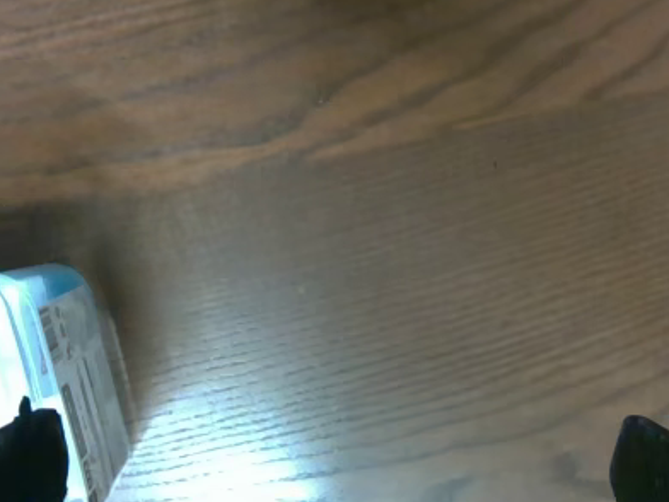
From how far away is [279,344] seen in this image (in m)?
0.28

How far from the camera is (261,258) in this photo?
0.28 m

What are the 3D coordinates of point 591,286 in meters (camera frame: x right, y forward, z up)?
(0.134, 0.287, -0.018)

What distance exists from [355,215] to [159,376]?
0.422ft

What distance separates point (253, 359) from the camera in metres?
0.28

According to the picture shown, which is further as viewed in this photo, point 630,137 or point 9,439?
point 630,137

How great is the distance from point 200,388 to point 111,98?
150mm

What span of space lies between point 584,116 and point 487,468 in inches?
7.50

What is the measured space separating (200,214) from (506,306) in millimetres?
162

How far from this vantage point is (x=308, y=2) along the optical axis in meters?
0.27

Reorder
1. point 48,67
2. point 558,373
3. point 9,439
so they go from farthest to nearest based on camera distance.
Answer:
point 558,373 > point 48,67 > point 9,439

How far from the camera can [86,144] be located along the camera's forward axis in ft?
0.88

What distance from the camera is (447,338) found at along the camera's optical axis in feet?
0.94

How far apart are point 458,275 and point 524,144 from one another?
0.07 metres

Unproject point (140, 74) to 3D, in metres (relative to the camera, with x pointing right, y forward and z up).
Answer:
(-0.093, 0.267, 0.085)

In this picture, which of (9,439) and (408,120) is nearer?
(9,439)

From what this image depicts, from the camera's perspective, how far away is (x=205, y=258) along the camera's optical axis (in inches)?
10.89

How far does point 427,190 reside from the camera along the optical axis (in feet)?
0.91

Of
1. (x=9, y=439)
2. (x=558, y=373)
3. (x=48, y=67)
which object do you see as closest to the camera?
(x=9, y=439)

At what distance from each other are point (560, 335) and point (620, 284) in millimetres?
41

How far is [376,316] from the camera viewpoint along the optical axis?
0.28 meters

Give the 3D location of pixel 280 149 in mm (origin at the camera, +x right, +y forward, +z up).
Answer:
(-26, 273, 50)

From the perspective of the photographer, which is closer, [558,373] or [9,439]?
[9,439]
